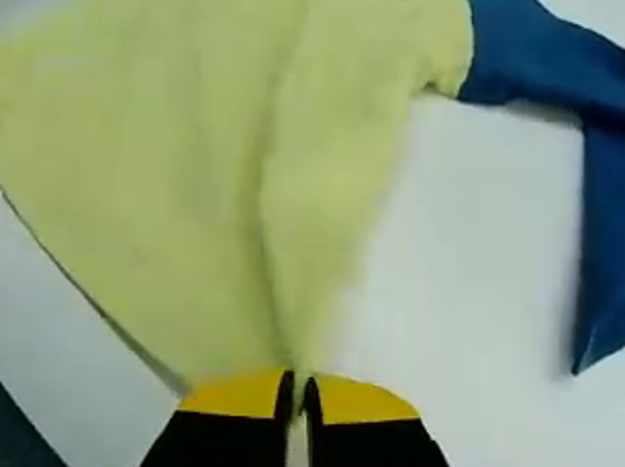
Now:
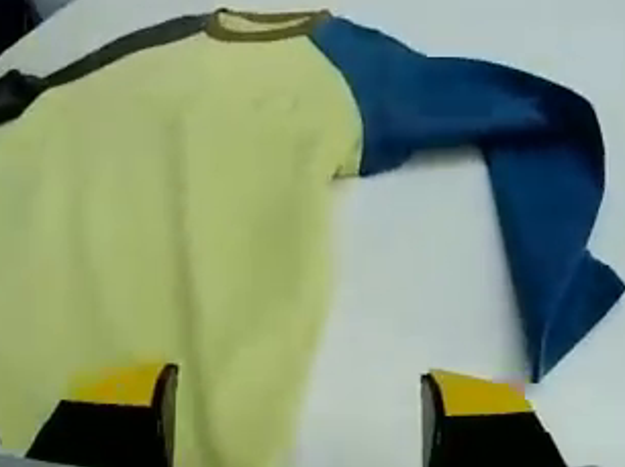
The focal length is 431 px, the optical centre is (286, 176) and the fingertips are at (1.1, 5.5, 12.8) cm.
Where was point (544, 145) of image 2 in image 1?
out of view
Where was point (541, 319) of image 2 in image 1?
[597, 311]
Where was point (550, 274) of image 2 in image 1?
[617, 268]
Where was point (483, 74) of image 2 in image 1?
[603, 49]
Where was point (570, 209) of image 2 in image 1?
out of view
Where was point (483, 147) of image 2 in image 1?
[583, 119]
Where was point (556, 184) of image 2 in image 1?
out of view
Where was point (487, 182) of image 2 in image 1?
[579, 153]
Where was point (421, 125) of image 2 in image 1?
[532, 75]
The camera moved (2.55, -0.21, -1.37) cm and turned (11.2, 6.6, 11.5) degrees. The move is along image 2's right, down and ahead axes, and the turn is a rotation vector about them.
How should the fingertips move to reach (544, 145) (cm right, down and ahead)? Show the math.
Match in image 1: out of view, so can't triangulate
Estimated depth ≈ 23.8 cm
Right of the camera ≈ 16.3 cm
Down from the camera ≈ -2.0 cm
From the fingertips = (right, down, depth) - fingertips = (16.3, -2.0, 23.8) - (1.1, 5.5, 12.8) = (15.2, -7.5, 11.0) cm
Between the fingers? no
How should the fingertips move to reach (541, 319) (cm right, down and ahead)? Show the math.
Match in image 1: (597, 311)
Lens distortion: too large to triangulate
Estimated depth ≈ 16.0 cm
Right of the camera ≈ 11.3 cm
Down from the camera ≈ 6.4 cm
From the fingertips = (right, down, depth) - fingertips = (11.3, 6.4, 16.0) - (1.1, 5.5, 12.8) = (10.2, 0.9, 3.2) cm
Between the fingers? no
